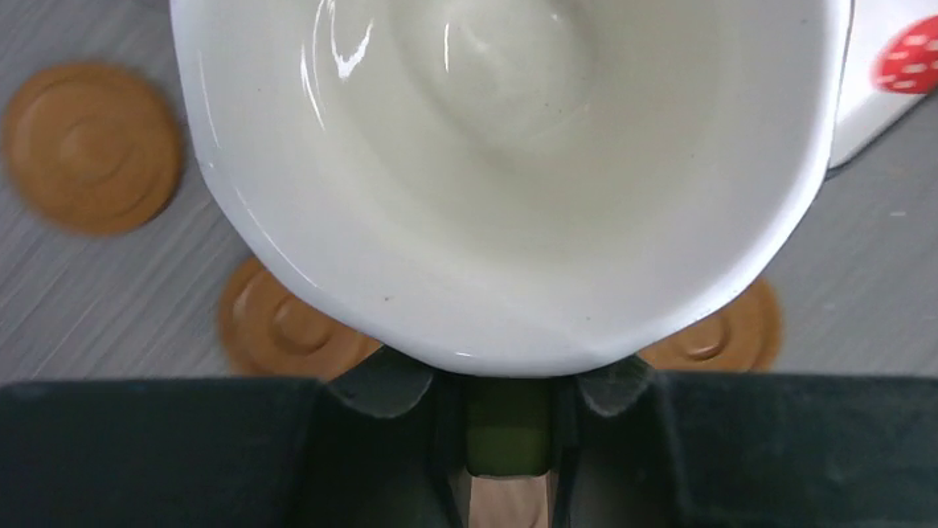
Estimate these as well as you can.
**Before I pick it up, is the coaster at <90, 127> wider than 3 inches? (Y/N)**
Y

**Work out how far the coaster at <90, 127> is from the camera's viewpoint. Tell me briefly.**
In this image, the depth of the coaster at <90, 127> is roughly 35.9 centimeters.

